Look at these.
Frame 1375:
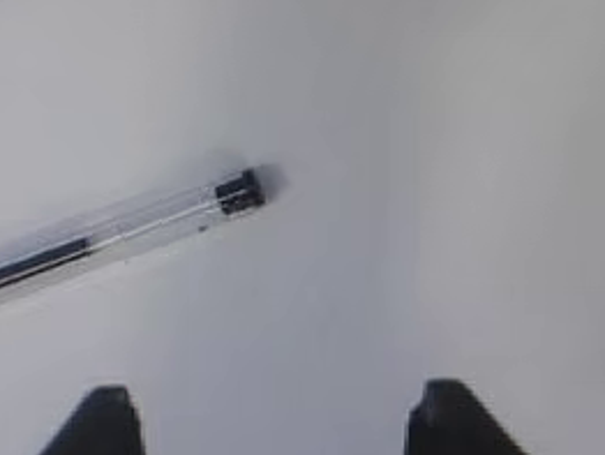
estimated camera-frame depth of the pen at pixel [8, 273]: 25 cm
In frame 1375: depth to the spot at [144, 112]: 24 cm
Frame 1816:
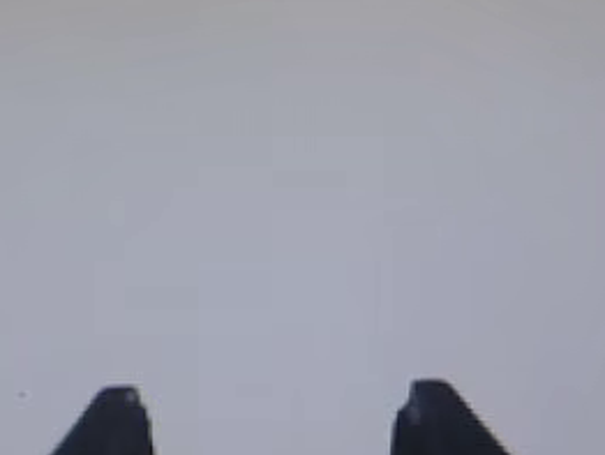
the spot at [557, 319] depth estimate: 40 cm
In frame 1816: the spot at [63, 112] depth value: 44 cm
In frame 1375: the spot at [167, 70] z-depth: 24 cm
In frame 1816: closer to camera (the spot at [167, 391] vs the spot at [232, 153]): the spot at [167, 391]
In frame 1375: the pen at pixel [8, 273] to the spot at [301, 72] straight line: 8 cm
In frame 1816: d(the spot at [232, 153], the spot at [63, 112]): 7 cm
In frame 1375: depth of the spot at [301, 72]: 24 cm
